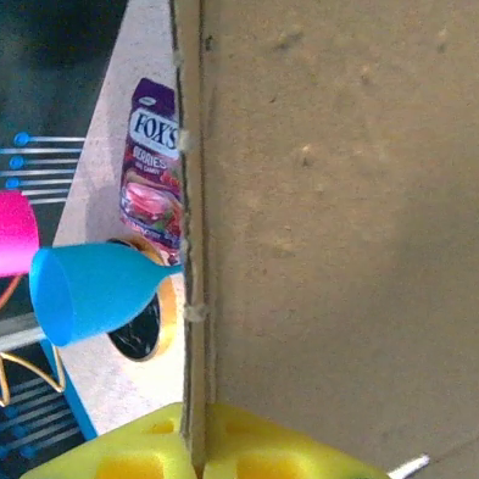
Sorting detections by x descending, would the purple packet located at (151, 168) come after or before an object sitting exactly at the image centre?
After.
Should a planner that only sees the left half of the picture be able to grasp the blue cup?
Yes.
